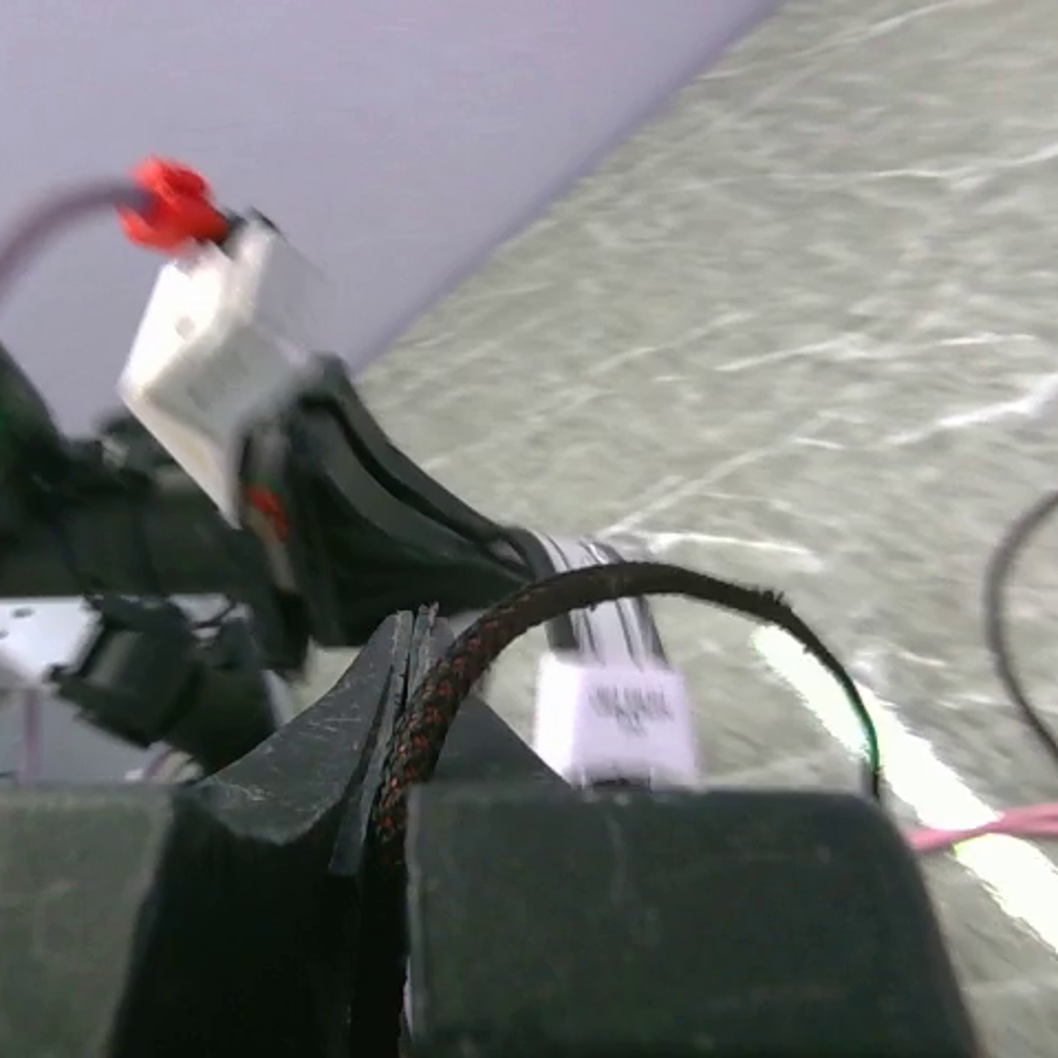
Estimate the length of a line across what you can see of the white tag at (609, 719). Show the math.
Actual size ≈ 4.4 cm
Edge pixels: (536, 719), (691, 719)
Size in the image = 691 − 536 = 155 px
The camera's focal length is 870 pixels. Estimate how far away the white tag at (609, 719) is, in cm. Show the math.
Depth = focal length × actual size ÷ size in the image = 870 × 4.4 ÷ 155 = 24.7 cm
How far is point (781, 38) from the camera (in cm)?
73.7
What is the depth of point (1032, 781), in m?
0.347
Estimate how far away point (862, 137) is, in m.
0.610
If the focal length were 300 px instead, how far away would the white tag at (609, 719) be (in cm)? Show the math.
Depth = focal length × actual size ÷ size in the image = 300 × 4.4 ÷ 155 = 8.5 cm
